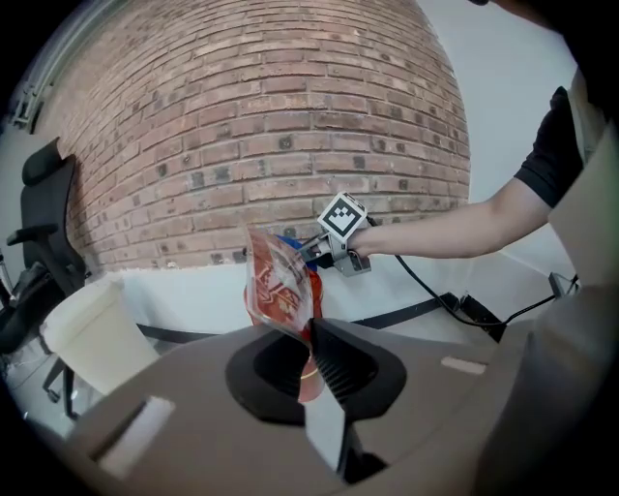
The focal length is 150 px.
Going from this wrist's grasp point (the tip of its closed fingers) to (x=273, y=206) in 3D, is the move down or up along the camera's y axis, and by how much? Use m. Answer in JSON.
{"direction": "up", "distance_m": 0.160}

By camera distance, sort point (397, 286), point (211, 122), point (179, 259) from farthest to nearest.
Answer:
1. point (397, 286)
2. point (179, 259)
3. point (211, 122)

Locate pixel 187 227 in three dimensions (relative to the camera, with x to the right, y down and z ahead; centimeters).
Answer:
(-37.3, -5.6, 37.7)

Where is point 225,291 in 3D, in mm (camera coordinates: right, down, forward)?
(-273, 153, 440)

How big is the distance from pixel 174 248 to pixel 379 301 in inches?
29.53

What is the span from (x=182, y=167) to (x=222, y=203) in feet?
0.58

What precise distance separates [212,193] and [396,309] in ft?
2.47

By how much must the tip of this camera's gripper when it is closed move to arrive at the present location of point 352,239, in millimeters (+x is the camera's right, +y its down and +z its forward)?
(77, -64, 160)

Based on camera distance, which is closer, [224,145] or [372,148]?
[224,145]

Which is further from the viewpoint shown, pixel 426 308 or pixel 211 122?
pixel 426 308

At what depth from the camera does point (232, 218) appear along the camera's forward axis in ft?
1.27

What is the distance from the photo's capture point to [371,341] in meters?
0.07

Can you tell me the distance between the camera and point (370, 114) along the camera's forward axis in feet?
1.06

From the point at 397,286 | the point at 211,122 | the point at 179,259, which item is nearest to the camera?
the point at 211,122

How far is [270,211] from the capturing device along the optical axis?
1.295ft

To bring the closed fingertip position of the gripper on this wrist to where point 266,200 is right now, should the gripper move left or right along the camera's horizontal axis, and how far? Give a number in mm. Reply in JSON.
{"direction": "left", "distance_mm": 121}

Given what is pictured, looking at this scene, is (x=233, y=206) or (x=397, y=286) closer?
(x=233, y=206)

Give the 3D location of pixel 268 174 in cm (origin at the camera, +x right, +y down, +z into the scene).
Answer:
(-10.4, -18.8, 36.0)

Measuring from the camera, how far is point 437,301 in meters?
0.52

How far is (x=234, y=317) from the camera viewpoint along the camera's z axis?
45.3 cm

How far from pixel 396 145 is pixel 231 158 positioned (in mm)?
484

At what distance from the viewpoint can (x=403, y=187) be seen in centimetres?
40.9

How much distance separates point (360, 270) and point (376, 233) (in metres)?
0.08

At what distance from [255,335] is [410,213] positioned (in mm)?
559

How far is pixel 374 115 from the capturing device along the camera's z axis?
325 mm

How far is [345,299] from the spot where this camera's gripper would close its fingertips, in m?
0.41

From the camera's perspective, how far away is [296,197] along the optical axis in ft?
1.28
